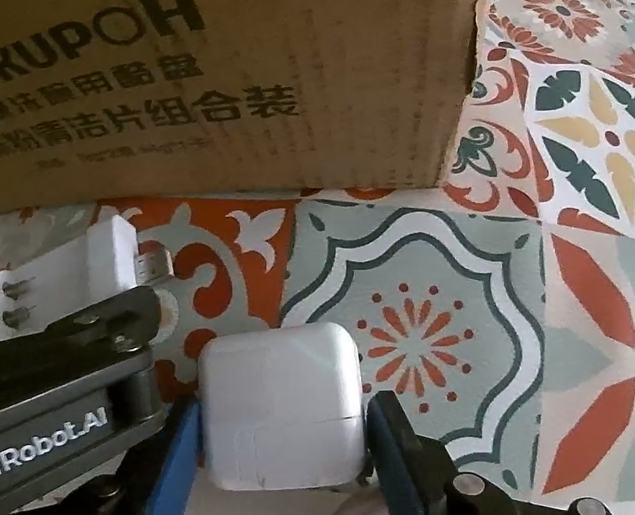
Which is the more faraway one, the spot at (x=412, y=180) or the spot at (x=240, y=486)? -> The spot at (x=412, y=180)
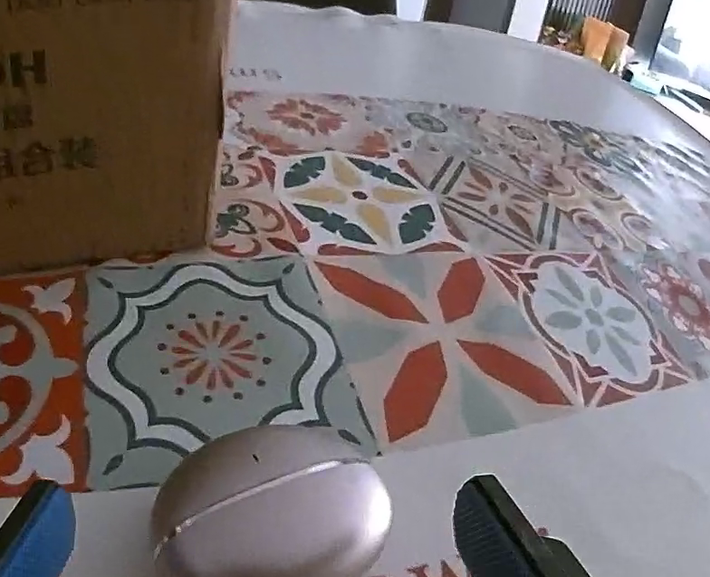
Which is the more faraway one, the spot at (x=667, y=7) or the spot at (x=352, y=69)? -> The spot at (x=667, y=7)
